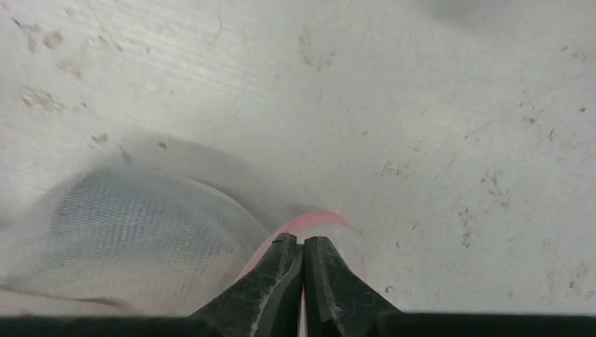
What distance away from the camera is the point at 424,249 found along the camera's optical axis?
0.291m

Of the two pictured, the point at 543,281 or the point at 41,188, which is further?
the point at 543,281

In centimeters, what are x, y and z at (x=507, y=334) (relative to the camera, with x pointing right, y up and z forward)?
(1.6, -1.3, 3.2)

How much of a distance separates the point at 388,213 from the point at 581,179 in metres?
0.150

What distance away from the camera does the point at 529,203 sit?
0.301 m

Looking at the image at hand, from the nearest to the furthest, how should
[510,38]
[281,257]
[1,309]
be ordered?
[281,257]
[1,309]
[510,38]

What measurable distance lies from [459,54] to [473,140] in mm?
57

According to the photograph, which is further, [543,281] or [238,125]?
[543,281]

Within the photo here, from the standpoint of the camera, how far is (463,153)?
0.940 ft

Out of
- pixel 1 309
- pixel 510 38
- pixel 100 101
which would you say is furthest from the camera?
pixel 510 38

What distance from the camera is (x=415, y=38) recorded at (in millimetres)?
269

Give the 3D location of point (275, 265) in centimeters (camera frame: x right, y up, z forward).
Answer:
(-0.5, -2.4, 10.9)

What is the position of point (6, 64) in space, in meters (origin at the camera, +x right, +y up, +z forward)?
(-0.151, 0.054, 0.230)

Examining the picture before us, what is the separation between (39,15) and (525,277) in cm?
34.8

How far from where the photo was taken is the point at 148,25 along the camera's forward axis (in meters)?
0.240

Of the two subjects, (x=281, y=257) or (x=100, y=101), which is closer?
(x=281, y=257)

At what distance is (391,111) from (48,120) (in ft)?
0.642

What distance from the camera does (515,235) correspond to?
30.3cm

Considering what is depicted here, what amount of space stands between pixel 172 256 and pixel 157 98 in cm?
10.2

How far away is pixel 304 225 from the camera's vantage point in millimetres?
268

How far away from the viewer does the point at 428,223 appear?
28.9 centimetres

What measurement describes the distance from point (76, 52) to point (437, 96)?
21.1 cm

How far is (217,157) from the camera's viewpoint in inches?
10.13
